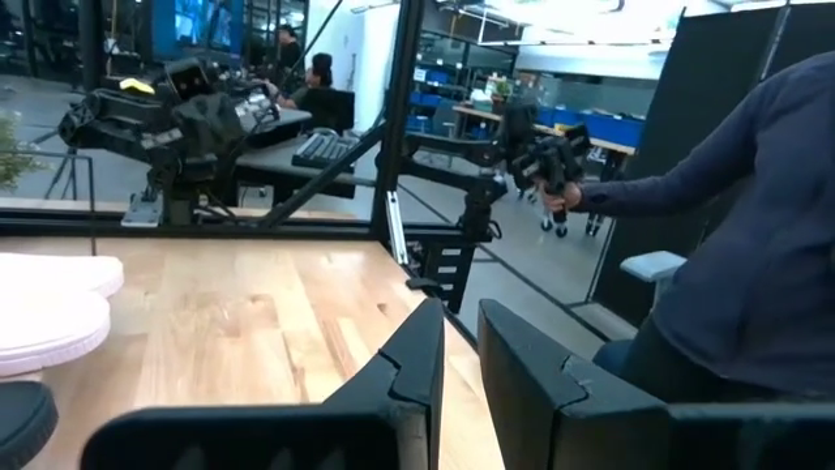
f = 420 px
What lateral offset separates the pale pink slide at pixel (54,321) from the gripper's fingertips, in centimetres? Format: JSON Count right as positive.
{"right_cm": -31.2}
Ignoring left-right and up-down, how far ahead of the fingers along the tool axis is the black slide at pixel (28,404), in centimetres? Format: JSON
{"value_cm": 11.2}
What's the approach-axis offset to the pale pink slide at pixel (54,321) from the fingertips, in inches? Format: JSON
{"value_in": 7.9}
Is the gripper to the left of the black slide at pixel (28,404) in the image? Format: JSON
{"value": false}
